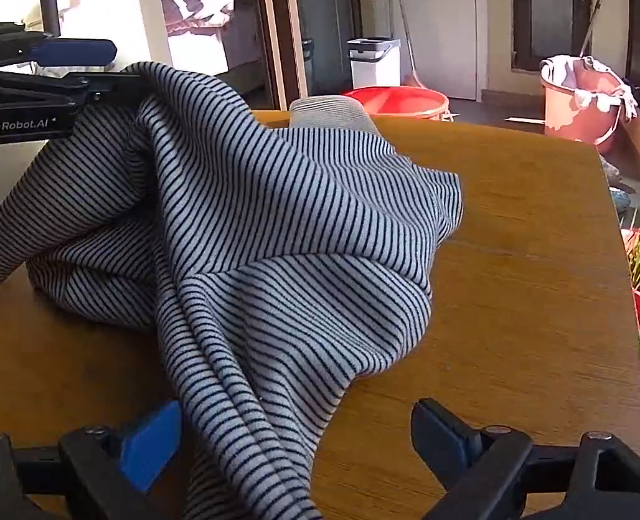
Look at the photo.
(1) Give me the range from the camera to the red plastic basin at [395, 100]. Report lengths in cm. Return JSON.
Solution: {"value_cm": 142.2}
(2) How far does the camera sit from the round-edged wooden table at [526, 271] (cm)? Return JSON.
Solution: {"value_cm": 27.7}
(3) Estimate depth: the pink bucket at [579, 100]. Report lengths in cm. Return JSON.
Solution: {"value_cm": 156.3}
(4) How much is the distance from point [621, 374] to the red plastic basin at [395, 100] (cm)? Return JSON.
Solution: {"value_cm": 135.2}
